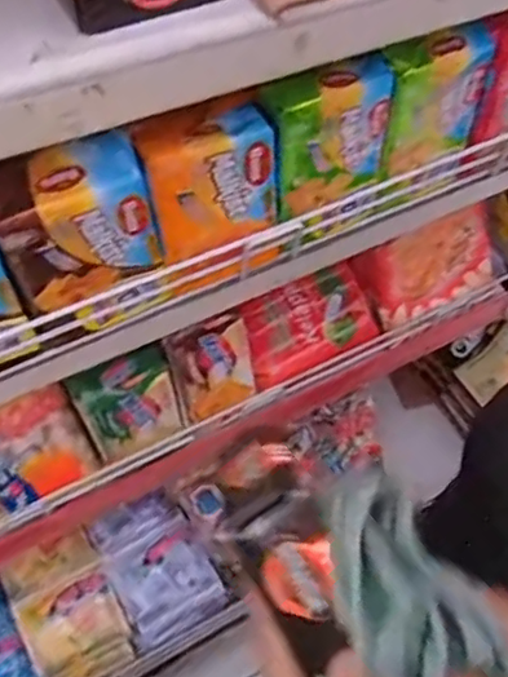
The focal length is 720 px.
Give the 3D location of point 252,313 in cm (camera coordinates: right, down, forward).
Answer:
(0.0, -2.4, 67.6)

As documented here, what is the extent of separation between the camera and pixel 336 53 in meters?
0.357

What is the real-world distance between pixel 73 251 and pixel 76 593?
1.752 feet

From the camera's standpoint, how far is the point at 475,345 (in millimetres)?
948

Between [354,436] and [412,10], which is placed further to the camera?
[354,436]

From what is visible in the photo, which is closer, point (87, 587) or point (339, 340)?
point (339, 340)

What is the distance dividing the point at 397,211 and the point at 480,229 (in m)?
0.256

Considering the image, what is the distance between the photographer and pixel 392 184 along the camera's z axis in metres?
0.512

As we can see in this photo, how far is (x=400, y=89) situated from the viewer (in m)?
0.438

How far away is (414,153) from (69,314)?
0.257m

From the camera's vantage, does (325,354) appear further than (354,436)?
No

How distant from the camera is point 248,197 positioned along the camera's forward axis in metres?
0.453

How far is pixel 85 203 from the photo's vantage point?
381 mm

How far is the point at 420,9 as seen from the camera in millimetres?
363

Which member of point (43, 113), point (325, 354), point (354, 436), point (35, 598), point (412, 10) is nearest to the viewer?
point (43, 113)

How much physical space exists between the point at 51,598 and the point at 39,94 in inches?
25.20

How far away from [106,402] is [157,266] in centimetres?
18.6

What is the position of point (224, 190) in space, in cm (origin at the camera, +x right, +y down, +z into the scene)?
(-1.8, -9.1, 44.2)

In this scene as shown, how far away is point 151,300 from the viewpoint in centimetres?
48.4

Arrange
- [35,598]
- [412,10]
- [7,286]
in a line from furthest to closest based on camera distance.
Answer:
[35,598]
[7,286]
[412,10]

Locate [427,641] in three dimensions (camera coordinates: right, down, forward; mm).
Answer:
(64, 111, 266)

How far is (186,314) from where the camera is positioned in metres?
0.519

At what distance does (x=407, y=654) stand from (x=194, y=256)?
0.918 feet
